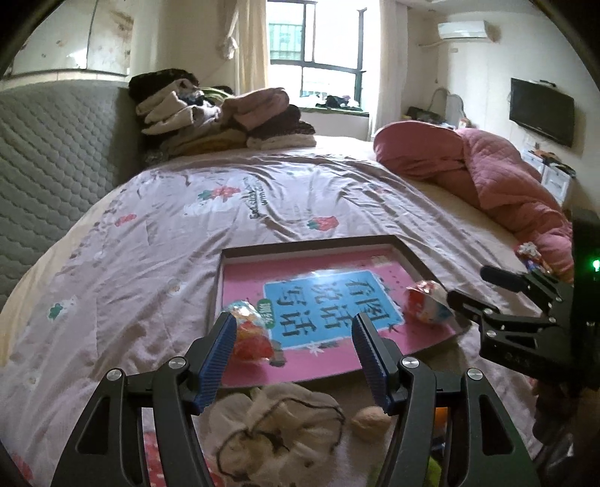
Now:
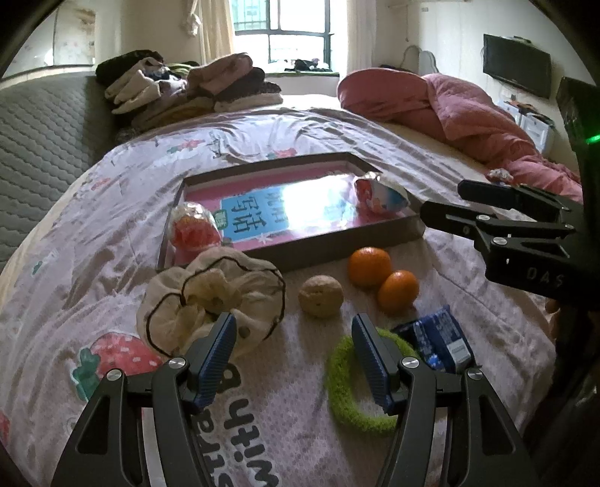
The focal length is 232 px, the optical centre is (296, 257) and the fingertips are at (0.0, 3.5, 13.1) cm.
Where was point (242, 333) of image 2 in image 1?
[306, 464]
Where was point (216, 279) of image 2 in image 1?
[280, 414]
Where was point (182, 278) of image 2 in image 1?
[248, 415]
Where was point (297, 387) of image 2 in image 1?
out of view
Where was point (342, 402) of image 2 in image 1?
out of view
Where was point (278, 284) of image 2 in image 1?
[337, 417]
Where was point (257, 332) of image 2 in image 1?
[319, 462]
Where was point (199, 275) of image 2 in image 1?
[267, 416]
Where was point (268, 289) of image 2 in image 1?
[328, 422]
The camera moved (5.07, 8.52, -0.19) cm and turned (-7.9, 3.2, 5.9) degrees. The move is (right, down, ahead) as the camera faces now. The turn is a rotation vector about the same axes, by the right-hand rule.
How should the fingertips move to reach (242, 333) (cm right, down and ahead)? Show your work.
Same point in image 1: (306, 464)
Lens distortion: too large to triangulate
Depth ≈ 14.2 cm
Right of the camera ≈ -3.5 cm
Down from the camera ≈ 4.9 cm
From the fingertips = (right, down, depth) - fingertips = (-3.5, 4.9, 14.2) - (0.0, 3.5, 13.1) = (-3.5, 1.4, 1.1) cm
Is that point where the fingertips would close? maybe
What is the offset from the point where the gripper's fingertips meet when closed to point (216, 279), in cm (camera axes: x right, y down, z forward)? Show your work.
Same point in image 1: (280, 414)
Lens distortion: too large to triangulate
Depth ≈ 16.7 cm
Right of the camera ≈ -6.0 cm
Down from the camera ≈ 1.7 cm
From the fingertips = (right, down, depth) - fingertips = (-6.0, 1.7, 16.7) - (0.0, 3.5, 13.1) = (-6.0, -1.8, 3.6) cm
Is that point where the fingertips would close? no
